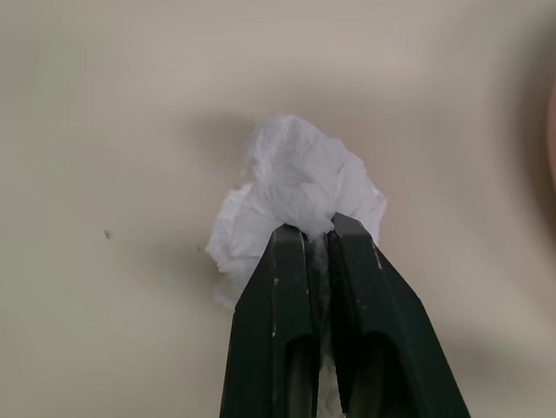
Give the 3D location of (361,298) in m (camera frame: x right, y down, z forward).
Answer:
(0.015, 0.016, 0.062)

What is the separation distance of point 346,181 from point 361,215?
10 mm

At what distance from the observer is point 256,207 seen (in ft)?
0.31

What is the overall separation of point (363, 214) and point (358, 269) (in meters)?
0.03

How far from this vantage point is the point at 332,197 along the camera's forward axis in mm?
90

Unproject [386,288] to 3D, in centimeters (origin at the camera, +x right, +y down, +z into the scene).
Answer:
(2.0, 1.4, 6.4)

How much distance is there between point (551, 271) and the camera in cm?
12.3

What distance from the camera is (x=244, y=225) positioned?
0.10m

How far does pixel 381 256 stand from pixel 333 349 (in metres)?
0.02

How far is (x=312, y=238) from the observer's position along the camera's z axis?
0.267 ft

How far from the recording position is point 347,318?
0.208 feet

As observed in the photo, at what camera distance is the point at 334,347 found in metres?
0.07

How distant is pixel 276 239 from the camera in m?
0.08

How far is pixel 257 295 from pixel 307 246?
20 mm

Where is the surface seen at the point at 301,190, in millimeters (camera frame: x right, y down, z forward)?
(6, -5, 88)

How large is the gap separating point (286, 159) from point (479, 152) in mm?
92

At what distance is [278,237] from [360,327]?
2.7cm

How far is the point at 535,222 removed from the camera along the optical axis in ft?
0.43
